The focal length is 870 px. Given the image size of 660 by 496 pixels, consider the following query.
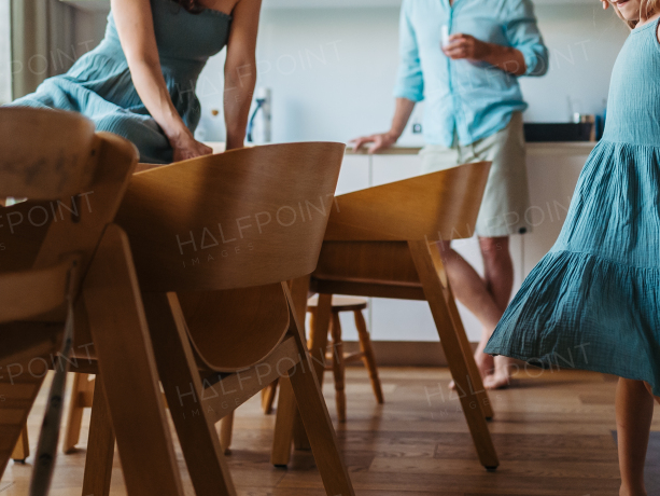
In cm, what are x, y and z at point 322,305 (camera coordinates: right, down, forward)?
(-2, 14, 218)

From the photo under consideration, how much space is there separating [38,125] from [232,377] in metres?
0.53

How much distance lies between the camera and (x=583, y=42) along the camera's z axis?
3585mm

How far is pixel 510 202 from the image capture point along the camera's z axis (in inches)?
118

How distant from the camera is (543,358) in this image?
1.31 m

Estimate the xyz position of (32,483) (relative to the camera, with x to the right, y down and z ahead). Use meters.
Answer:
(-0.25, 0.20, 0.78)

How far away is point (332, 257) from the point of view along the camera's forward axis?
2120 millimetres

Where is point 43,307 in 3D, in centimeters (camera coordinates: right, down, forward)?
(-26, 5, 82)

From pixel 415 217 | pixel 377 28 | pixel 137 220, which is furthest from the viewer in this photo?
pixel 377 28

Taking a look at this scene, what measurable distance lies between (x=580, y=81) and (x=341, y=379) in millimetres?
1878

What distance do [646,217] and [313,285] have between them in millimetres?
931

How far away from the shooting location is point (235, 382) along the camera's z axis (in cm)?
119

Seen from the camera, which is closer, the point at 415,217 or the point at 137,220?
the point at 137,220

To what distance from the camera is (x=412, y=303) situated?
323 cm

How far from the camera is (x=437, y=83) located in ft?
10.1

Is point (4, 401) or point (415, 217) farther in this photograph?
point (415, 217)

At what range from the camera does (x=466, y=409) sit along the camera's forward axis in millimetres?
1892

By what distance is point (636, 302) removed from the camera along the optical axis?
1.34 metres

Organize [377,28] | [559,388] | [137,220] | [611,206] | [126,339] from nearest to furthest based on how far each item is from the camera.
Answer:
1. [126,339]
2. [137,220]
3. [611,206]
4. [559,388]
5. [377,28]

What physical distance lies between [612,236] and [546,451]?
847mm

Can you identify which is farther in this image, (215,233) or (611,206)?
(611,206)

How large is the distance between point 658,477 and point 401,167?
168 cm

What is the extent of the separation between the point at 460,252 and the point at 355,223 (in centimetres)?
120
